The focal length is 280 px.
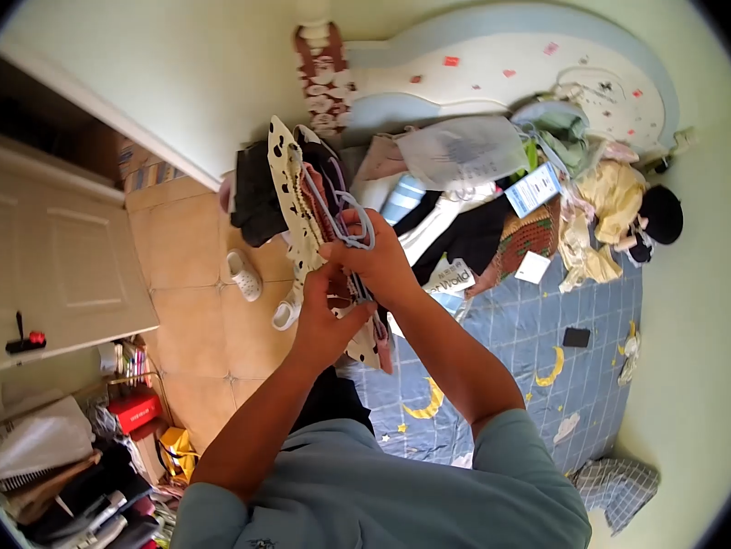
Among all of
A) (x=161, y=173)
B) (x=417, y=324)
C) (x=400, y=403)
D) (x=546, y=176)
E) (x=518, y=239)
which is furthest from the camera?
(x=161, y=173)

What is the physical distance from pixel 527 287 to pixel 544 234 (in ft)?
0.683

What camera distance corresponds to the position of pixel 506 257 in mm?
775

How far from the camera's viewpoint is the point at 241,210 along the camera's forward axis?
0.887 m

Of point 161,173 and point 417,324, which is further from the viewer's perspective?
point 161,173

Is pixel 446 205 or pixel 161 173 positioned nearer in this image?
pixel 446 205

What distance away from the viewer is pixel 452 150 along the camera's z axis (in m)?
0.670

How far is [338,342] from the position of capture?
1.112 feet

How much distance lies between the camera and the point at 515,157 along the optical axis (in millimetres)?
614

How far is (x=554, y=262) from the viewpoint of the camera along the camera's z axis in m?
0.897

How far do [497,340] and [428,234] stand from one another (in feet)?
1.594

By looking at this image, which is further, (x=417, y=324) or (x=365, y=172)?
(x=365, y=172)

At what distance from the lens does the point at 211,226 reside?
4.403ft

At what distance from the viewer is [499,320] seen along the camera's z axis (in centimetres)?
89.7

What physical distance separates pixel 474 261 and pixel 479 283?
71 millimetres

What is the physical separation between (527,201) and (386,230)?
61.5 cm

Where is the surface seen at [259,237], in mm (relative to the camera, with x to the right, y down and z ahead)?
(-364, -127, 916)

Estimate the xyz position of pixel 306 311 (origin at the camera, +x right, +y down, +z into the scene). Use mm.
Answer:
(-76, 47, 353)

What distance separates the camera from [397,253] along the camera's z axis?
0.344 m

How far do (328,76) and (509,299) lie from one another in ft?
2.849

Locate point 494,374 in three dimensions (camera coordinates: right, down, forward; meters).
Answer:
(0.171, 0.131, 0.326)

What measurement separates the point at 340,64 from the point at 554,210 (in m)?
0.783

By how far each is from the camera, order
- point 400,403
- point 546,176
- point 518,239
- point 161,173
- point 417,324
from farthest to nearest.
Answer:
point 161,173 → point 400,403 → point 518,239 → point 546,176 → point 417,324
